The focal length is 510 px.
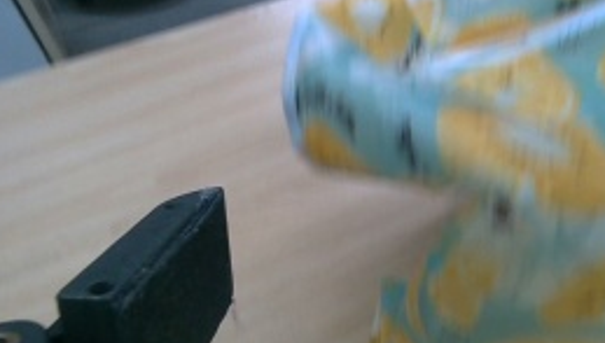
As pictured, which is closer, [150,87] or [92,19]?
[150,87]

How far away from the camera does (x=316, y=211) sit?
0.995 ft

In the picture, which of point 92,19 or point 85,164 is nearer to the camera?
point 85,164

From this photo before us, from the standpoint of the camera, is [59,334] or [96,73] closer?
[59,334]

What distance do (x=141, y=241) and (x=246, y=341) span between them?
0.185m

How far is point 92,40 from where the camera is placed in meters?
1.619

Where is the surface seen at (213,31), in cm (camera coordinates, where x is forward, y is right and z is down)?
(46.5, -7.6, -12.3)

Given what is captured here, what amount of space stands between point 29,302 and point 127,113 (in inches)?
6.15

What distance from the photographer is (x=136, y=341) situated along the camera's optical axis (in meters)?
0.069

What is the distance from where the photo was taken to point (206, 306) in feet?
0.292

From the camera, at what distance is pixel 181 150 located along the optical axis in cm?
35.7

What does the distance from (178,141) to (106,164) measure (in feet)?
0.157

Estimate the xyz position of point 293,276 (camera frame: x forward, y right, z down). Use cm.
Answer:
(27.3, -0.4, 5.6)

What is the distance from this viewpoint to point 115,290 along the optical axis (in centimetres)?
6.7

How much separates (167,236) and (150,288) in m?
0.010

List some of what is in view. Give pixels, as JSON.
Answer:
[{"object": "blurred bag", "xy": [582, 138]}]

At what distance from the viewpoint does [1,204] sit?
0.341 metres

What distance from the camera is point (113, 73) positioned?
435 mm
